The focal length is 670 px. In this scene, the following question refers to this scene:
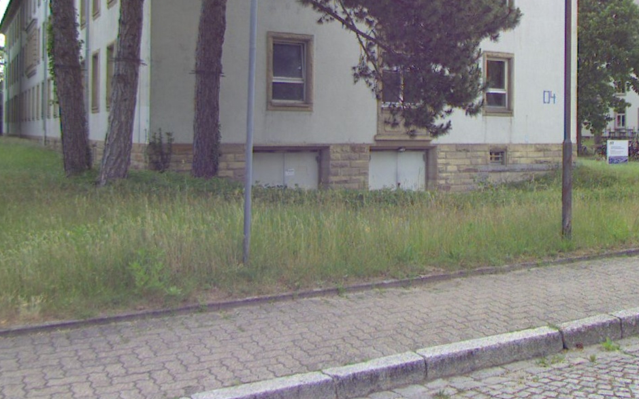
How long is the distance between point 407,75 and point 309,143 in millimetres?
7963

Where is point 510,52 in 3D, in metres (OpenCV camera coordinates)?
(7.13, -5.25, 24.17)

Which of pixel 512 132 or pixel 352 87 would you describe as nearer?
pixel 352 87

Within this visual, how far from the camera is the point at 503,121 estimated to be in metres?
24.4

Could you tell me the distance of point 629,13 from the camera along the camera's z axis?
129 feet

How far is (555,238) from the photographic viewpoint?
7.69 m

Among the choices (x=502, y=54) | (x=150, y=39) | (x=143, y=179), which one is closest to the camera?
(x=143, y=179)

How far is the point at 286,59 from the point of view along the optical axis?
910 inches

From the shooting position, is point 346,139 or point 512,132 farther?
point 512,132

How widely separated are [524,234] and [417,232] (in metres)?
1.35

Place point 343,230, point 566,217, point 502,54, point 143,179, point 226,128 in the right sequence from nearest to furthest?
point 343,230 → point 566,217 → point 143,179 → point 226,128 → point 502,54

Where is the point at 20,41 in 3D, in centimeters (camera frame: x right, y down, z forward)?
(-2339, -1198, 5319)

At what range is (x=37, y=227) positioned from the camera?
708 centimetres

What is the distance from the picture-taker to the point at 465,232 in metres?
7.99

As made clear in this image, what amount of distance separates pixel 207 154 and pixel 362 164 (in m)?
7.40

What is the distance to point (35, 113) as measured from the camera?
43797 mm

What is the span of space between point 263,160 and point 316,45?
3.81 meters

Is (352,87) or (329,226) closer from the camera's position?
(329,226)

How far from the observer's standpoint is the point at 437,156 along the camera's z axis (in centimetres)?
2299

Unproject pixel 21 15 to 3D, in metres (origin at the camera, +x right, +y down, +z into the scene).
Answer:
(-23.12, -13.84, 52.48)

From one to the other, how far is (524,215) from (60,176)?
28.5 ft

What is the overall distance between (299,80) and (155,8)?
4.70 meters

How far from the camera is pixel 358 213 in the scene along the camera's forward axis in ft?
29.9
